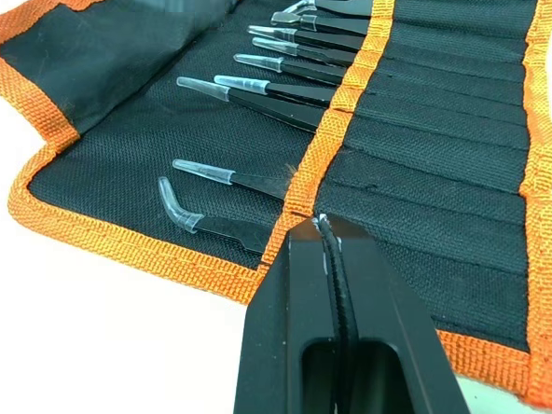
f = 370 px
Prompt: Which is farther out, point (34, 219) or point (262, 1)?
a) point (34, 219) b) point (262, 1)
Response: b) point (262, 1)

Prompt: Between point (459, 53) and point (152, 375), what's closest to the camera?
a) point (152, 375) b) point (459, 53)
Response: a) point (152, 375)

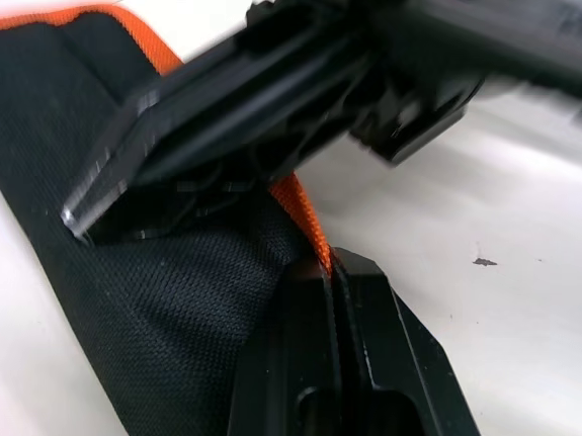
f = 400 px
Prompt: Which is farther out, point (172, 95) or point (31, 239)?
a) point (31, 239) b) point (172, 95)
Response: a) point (31, 239)

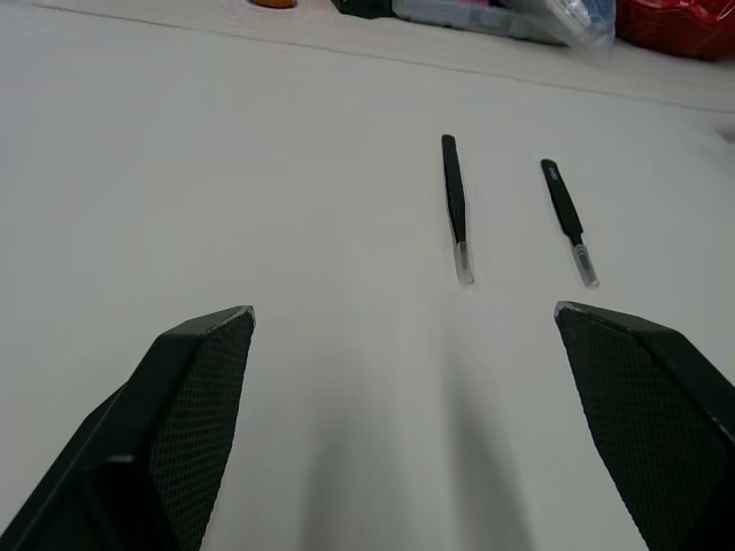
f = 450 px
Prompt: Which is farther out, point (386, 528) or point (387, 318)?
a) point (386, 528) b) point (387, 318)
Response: b) point (387, 318)

